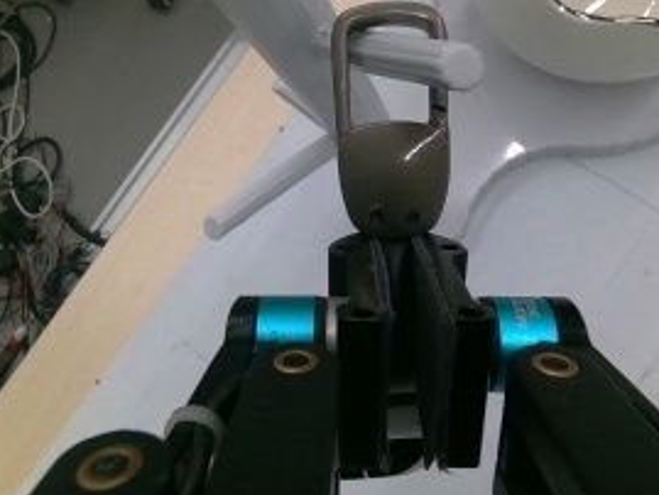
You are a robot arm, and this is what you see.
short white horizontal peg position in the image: 410,60
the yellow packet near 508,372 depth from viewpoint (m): Not in frame
